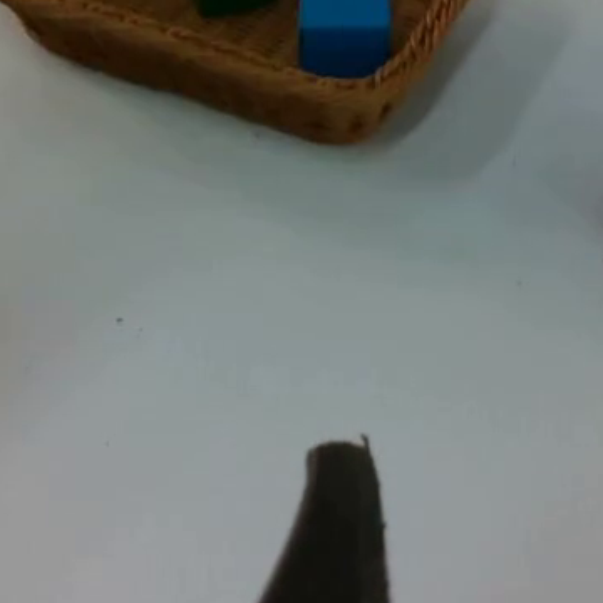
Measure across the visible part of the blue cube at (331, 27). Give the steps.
Physical size ≈ 4.9 cm
Endpoints: (298, 27), (391, 27)
Size in pixels = 391 - 298 = 93 px
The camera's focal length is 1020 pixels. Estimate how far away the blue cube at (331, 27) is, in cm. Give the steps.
Depth = focal length · physical size / size in pixels = 1020 · 4.9 / 93 = 53.7 cm
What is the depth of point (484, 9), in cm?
65.1
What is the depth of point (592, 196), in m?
0.54
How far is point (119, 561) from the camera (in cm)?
41.6
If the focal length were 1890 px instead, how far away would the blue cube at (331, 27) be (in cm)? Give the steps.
Depth = focal length · physical size / size in pixels = 1890 · 4.9 / 93 = 99.6 cm
